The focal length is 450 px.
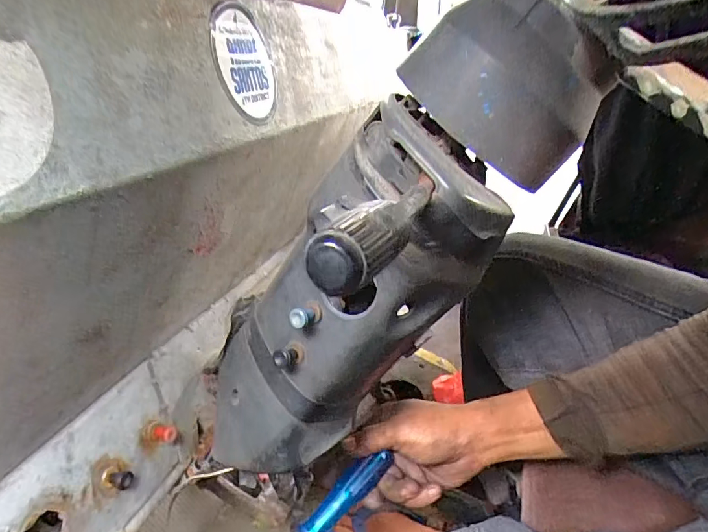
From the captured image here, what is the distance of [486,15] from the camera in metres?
0.228

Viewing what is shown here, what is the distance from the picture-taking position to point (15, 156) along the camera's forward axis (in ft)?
0.571

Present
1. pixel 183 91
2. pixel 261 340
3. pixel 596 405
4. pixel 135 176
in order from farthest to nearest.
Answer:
pixel 596 405
pixel 261 340
pixel 183 91
pixel 135 176

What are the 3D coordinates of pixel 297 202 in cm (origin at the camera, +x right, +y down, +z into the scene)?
(-6.6, -7.4, 52.8)

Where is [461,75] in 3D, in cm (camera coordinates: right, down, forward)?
(5.4, -9.6, 22.8)

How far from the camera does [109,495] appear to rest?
0.322m

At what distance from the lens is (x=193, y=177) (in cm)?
28.0

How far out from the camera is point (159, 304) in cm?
32.9

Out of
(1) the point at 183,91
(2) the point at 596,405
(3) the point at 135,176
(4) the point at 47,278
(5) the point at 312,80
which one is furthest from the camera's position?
(5) the point at 312,80

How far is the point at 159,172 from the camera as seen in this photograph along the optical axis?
0.795 feet

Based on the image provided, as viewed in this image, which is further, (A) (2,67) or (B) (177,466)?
(B) (177,466)

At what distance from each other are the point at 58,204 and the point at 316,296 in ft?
0.491

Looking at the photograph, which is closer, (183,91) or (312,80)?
(183,91)

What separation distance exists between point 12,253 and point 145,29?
0.137 metres

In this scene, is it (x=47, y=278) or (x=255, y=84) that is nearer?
(x=47, y=278)

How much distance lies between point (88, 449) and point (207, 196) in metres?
0.190

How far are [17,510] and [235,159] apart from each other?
250 mm

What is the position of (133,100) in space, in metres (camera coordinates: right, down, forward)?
(-0.111, -0.084, 0.230)

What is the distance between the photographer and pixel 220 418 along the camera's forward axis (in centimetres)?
34.9

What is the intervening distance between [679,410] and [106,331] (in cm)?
41.0

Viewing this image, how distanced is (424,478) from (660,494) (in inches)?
8.13

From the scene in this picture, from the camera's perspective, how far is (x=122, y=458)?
33.5 centimetres

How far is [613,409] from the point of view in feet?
1.200
